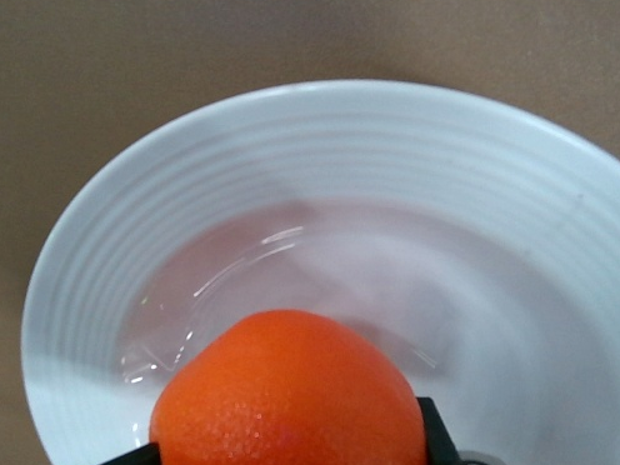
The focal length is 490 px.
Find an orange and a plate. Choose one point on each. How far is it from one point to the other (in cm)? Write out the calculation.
Orange: pixel (288, 429), depth ~ 11.2 cm
Plate: pixel (535, 288), depth ~ 13.7 cm
Difference in the image plane ~ 7.5 cm
Depth difference = 13.7 - 11.2 = 2.5 cm
Straight-line distance = sqrt(difference in the image plane**2 + depth difference**2) = sqrt(7.5**2 + 2.5**2) = 7.9 cm
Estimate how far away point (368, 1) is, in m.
0.128
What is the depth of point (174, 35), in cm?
13.9
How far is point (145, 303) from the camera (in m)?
0.160
